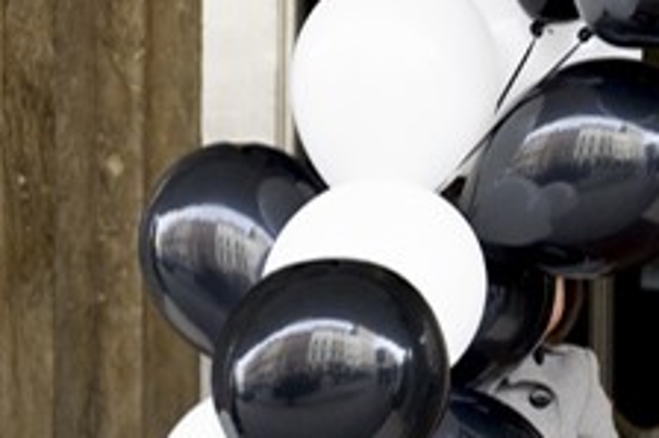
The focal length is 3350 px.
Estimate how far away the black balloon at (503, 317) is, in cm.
420.3
